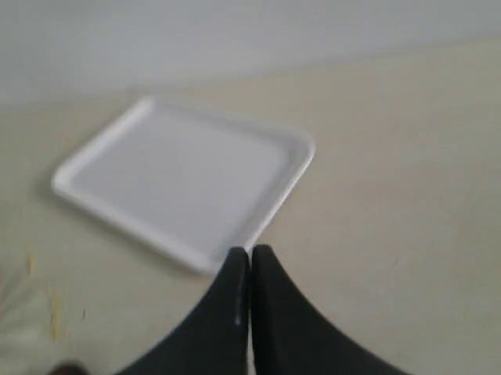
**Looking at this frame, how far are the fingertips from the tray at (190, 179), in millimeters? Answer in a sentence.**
The tray at (190, 179) sits 303 mm from the gripper's fingertips.

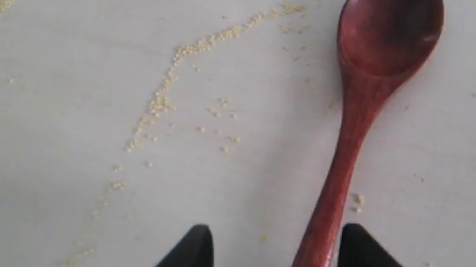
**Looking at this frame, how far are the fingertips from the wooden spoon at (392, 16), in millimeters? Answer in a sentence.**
The wooden spoon at (392, 16) sits 118 mm from the gripper's fingertips.

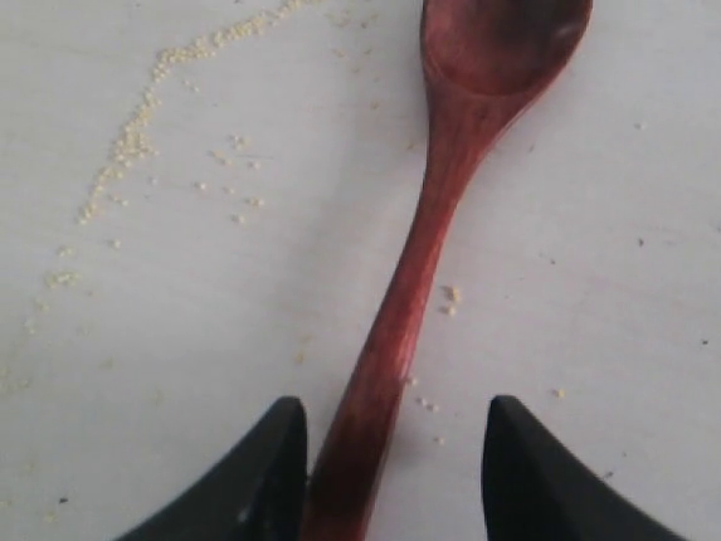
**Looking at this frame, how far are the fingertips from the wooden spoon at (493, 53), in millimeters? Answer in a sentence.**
The wooden spoon at (493, 53) sits 100 mm from the gripper's fingertips.

